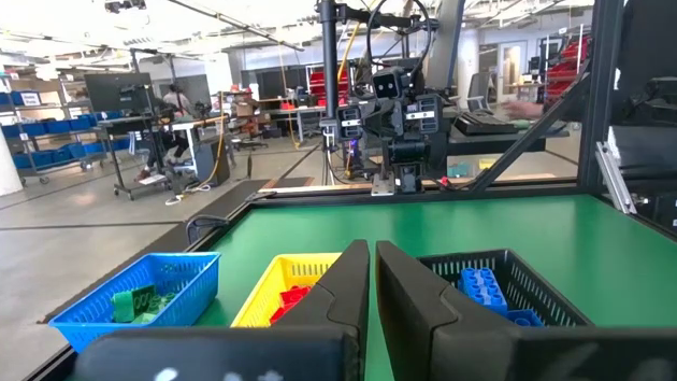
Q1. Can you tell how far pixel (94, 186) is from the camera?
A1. 3.64m

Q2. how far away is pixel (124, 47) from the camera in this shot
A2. 4.13m

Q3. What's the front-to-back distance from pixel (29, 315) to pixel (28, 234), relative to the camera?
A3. 0.96m

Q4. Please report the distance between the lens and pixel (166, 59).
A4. 4.24m

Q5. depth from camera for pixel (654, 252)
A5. 0.41m

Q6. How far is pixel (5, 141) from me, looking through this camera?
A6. 3.66m

